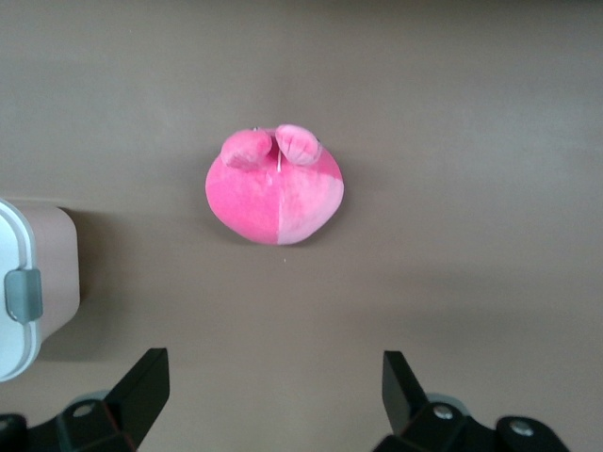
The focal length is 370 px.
I want to touch the pink toy. How should I move, in my own frame? Roughly is fine.

2cm to the left, 8cm up and 28cm forward

If the end effector travels 50cm straight along where it's pointed, does it stop short of the lid? Return a boolean.

false

What's the horizontal offset of the lid from the tool tip in this view? Roughly is fine.

33cm to the left

